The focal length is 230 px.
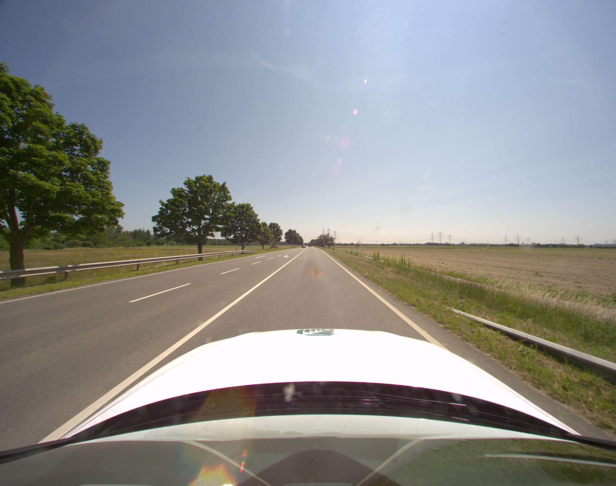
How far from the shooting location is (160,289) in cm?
812

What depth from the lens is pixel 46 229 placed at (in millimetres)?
12047

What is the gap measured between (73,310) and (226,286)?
3.94m

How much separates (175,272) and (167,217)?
458 inches

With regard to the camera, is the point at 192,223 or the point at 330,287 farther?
the point at 192,223

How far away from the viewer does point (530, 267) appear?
26.3 metres

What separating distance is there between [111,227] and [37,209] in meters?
3.17

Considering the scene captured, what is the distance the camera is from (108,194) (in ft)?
36.9

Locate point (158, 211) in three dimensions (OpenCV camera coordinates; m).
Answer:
(-15.73, -3.04, 23.53)

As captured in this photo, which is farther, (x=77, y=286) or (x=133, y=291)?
(x=77, y=286)

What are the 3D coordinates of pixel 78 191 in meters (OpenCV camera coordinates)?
(-9.80, -2.06, 9.64)

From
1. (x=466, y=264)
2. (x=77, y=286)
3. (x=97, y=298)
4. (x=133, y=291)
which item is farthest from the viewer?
(x=466, y=264)

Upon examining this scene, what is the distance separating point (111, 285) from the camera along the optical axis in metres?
9.44

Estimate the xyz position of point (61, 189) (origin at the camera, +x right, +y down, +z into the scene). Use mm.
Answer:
(-10091, -2049, 9268)

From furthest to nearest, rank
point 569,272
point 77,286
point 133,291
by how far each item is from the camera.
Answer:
point 569,272 > point 77,286 > point 133,291

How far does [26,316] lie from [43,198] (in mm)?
7255

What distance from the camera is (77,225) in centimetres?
1165

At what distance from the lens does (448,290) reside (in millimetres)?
7287

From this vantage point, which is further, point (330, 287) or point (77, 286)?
point (77, 286)

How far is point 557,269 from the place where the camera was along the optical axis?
23.8 meters

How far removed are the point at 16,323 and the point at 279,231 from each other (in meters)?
67.4

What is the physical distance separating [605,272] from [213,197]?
3950cm

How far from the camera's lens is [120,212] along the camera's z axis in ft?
38.2
